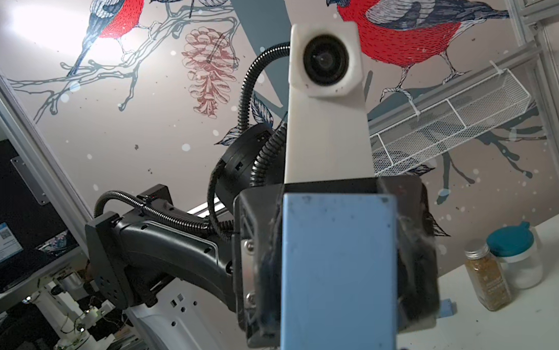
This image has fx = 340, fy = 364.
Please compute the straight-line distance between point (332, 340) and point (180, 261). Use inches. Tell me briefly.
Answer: Straight-line distance, point (332, 340) to point (180, 261): 12.0 inches.
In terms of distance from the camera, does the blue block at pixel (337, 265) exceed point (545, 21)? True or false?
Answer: False.
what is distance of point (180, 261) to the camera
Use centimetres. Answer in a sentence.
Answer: The camera sees point (180, 261) at a depth of 36.3 centimetres.
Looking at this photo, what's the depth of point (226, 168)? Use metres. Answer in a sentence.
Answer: Point (226, 168) appears at a camera distance of 0.271 metres.
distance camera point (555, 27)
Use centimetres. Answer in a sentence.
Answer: The range from the camera to point (555, 27) is 61.0 centimetres.
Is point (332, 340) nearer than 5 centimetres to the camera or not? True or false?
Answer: False.
